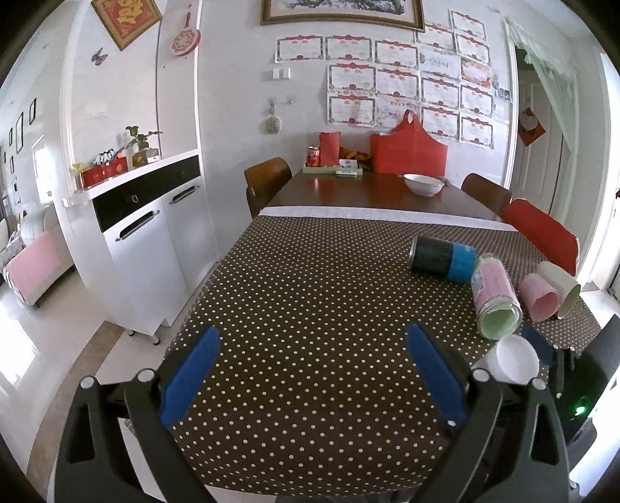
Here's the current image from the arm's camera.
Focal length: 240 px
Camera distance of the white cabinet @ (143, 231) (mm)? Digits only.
943
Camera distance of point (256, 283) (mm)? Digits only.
370
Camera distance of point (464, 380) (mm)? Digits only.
63
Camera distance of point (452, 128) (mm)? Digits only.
1123
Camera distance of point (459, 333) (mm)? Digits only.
270
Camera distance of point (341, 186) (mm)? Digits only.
897
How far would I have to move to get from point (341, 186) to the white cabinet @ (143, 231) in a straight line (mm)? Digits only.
947
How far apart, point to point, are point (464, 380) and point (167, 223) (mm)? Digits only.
1389
